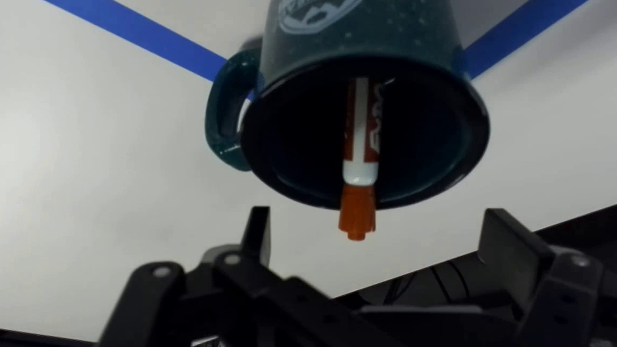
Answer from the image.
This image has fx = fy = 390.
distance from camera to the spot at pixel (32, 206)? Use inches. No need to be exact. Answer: 17 inches
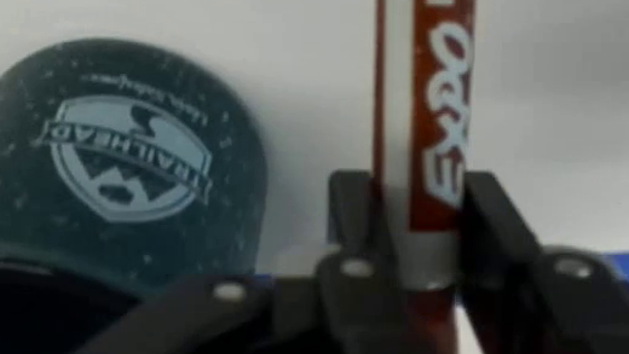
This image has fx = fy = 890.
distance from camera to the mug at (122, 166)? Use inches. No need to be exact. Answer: 9 inches
